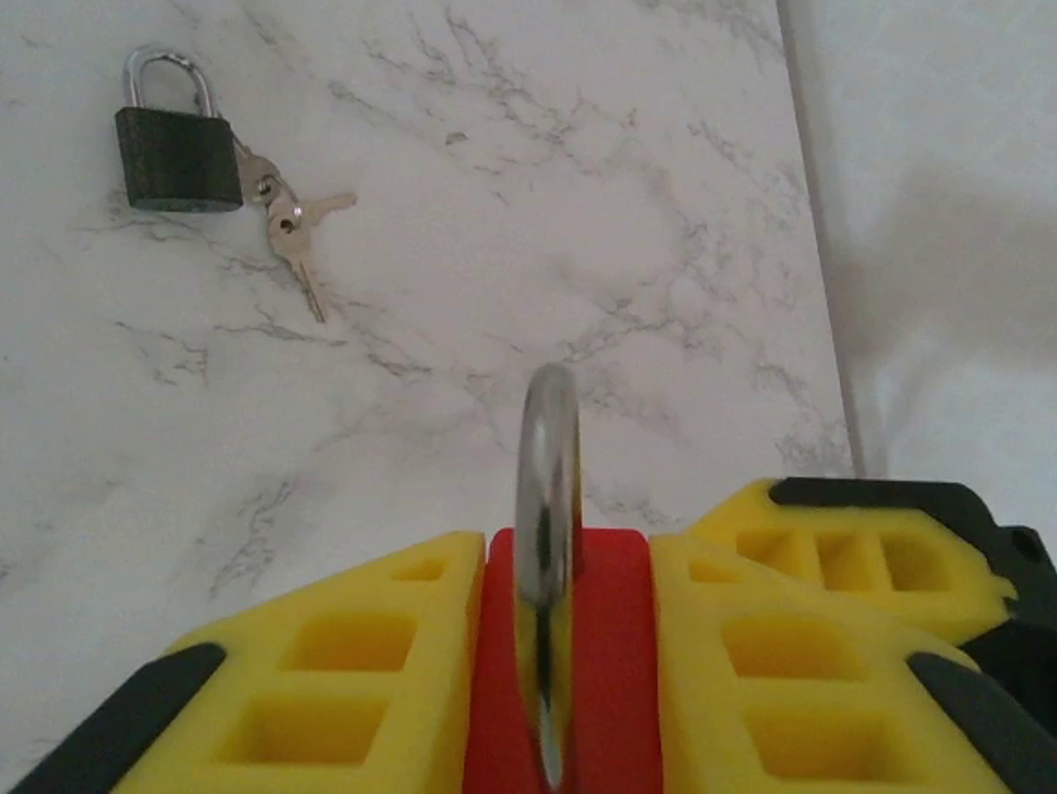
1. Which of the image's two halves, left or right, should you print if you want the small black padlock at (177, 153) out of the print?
Right.
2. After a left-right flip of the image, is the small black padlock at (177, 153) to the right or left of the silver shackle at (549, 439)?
Right.
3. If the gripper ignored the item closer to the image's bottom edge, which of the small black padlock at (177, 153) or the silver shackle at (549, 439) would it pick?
The small black padlock.
